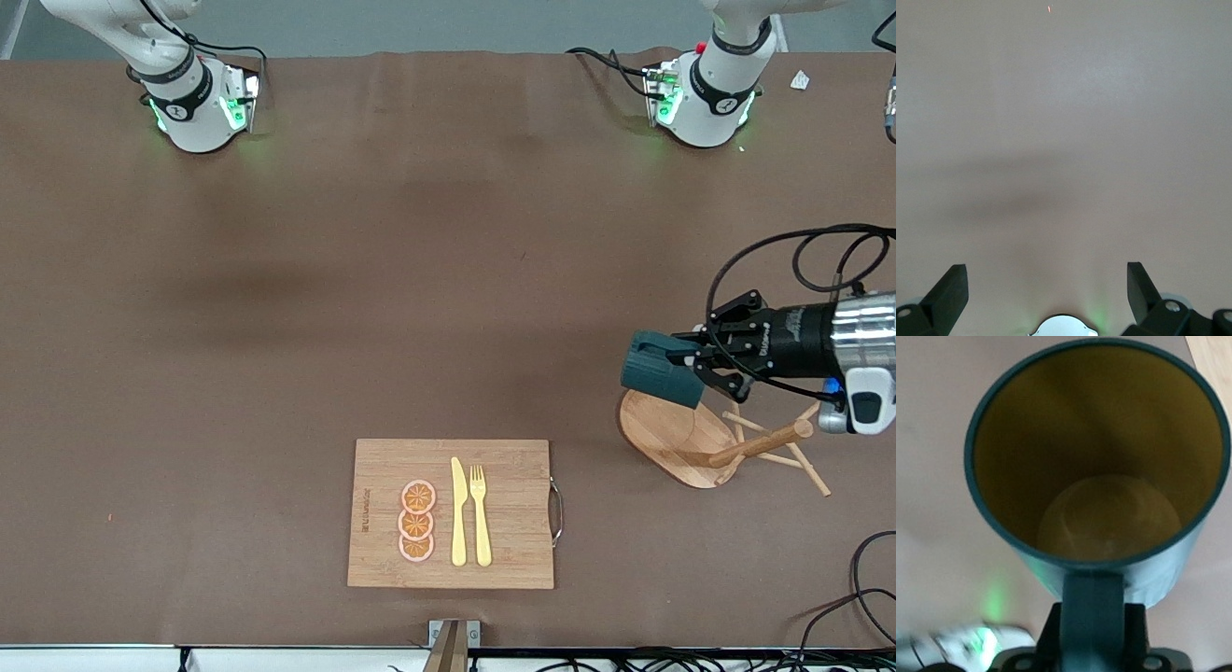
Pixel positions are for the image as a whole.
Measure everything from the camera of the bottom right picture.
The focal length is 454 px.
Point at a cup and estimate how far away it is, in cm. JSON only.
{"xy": [1099, 459], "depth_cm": 21.0}
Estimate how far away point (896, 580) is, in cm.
86.3
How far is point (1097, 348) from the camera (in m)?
0.156
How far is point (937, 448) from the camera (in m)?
0.594
